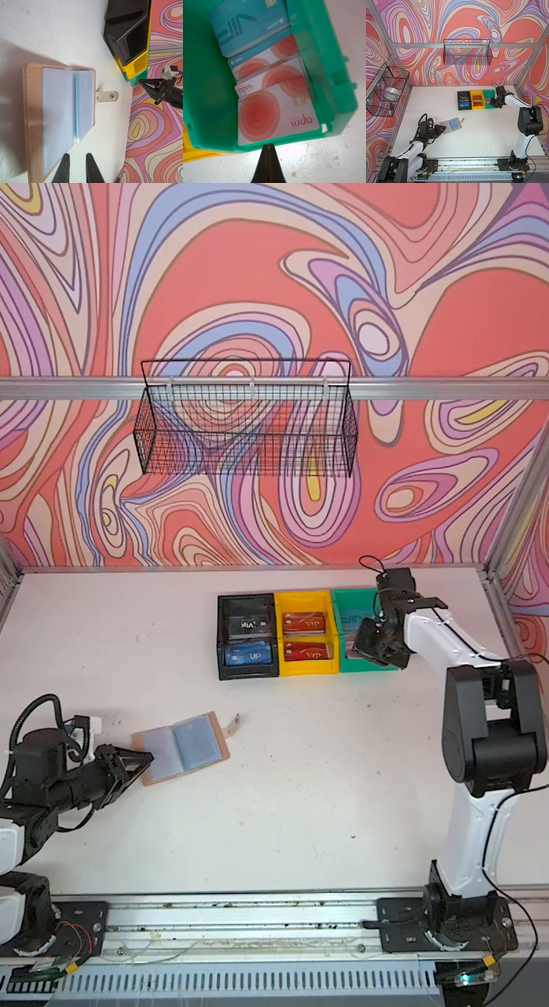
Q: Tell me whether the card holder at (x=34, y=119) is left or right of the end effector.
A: I'm going with left.
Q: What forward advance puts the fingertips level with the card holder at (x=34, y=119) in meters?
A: About 0.010 m, forward only.
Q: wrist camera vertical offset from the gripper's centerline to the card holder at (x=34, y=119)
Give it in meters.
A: Roughly 0.034 m up.
